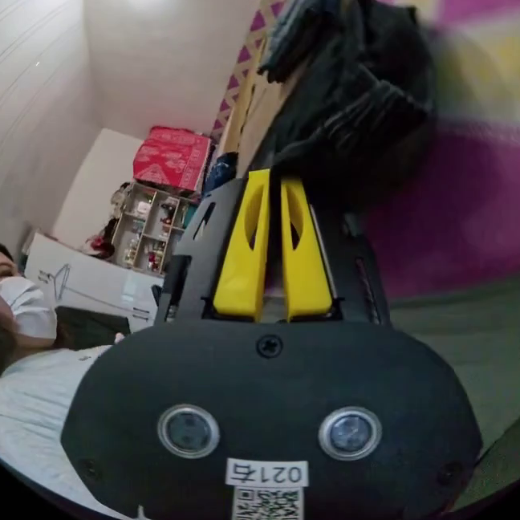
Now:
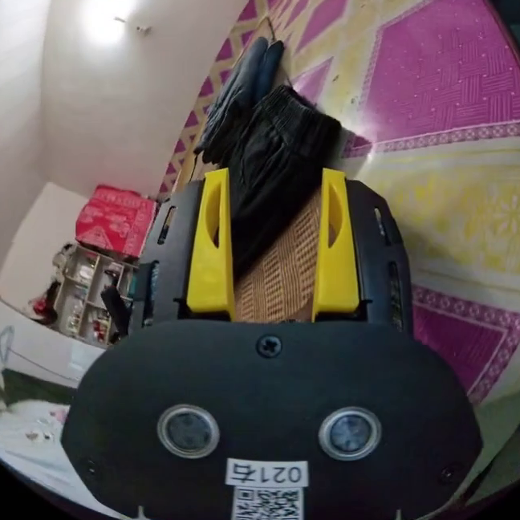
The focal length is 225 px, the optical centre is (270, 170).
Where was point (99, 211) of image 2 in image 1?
[155, 150]
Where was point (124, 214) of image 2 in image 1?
[180, 151]
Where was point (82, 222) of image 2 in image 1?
[139, 161]
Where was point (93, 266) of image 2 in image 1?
[150, 201]
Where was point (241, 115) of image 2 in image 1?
[313, 23]
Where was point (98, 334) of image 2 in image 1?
[152, 264]
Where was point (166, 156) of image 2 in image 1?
[219, 93]
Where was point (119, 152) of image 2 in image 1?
[172, 91]
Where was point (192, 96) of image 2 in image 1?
[244, 31]
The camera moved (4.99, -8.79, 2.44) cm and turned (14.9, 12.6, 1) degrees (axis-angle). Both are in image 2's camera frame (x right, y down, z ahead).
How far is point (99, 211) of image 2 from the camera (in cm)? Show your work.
In image 1: (155, 150)
Lens distortion: too large to triangulate
Depth by eye ≈ 283.4 cm
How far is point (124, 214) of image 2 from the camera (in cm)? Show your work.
In image 1: (180, 151)
Lens distortion: too large to triangulate
Depth by eye ≈ 299.8 cm
